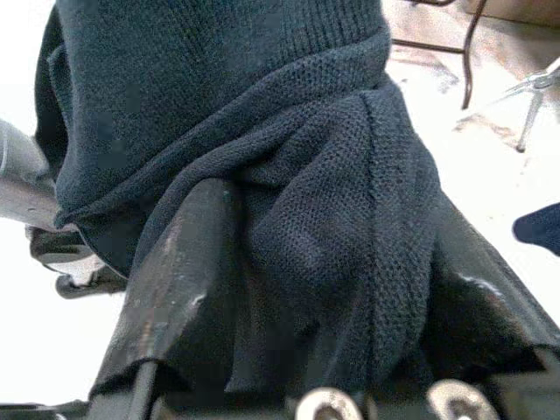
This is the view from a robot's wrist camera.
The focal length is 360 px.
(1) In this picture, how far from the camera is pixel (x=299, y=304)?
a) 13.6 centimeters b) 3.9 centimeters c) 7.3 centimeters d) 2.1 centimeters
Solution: c)
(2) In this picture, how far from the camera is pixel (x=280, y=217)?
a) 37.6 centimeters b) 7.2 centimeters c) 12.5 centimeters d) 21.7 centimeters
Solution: b)
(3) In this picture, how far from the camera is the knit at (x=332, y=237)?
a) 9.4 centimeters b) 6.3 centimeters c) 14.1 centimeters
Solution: b)
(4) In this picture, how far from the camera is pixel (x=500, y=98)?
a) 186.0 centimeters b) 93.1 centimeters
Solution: b)
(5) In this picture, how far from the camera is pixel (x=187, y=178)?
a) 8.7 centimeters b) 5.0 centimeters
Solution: a)
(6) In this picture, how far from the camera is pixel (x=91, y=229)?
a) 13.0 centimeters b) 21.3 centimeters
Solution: a)
